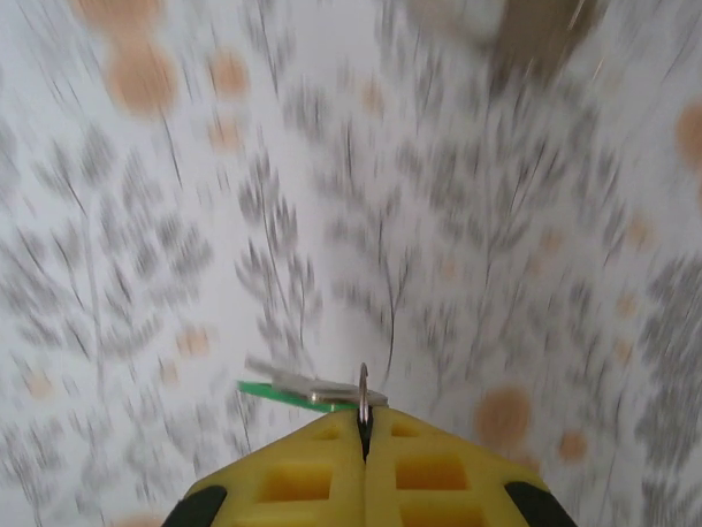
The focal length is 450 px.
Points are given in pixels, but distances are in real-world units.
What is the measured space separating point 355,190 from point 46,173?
0.452 feet

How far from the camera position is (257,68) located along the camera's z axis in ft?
0.692

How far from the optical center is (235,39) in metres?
0.207

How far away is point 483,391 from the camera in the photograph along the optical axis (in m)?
0.256

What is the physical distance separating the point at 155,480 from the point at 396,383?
127 mm

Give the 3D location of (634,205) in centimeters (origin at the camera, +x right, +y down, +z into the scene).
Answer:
(17.5, -3.6, 27.1)

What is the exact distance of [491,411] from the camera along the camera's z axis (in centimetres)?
25.8

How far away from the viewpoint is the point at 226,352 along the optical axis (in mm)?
219

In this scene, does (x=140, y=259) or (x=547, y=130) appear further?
(x=547, y=130)

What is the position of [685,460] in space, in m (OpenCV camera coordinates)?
(0.227, 0.134, 0.299)

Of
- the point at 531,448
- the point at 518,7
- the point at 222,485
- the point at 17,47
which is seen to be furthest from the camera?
the point at 531,448

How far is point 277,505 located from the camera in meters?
0.061

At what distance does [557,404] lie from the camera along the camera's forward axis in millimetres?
269

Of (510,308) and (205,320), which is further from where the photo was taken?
(510,308)

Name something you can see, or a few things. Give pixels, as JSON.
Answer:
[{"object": "keys", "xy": [314, 390]}]

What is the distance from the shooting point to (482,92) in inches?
9.45

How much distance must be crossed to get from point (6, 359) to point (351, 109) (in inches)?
7.62

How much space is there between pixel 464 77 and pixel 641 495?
291 mm
